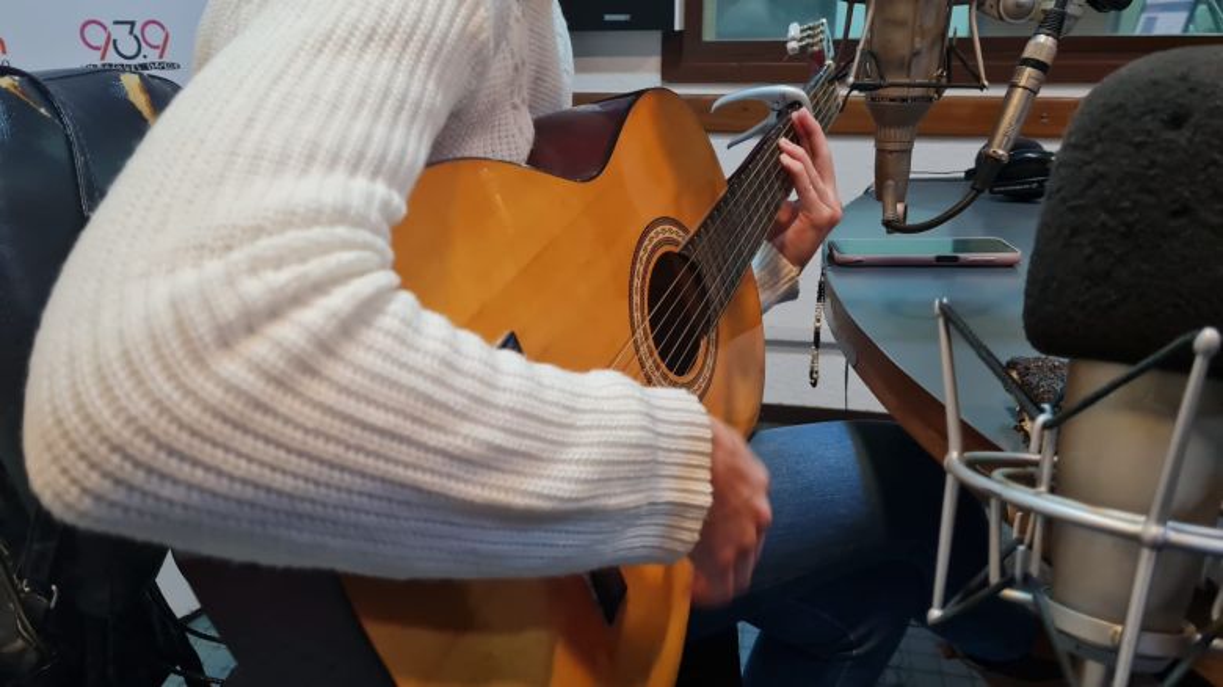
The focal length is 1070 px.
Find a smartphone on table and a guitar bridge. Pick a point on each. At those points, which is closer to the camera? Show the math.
Smartphone on table: at (924, 251), depth: about 89.6 cm
Guitar bridge: at (598, 579), depth: about 60.2 cm
Compare the depths: 60.2 < 89.6
Closer: guitar bridge
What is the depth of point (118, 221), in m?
0.464
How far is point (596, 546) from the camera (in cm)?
54.9
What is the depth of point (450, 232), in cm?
59.4
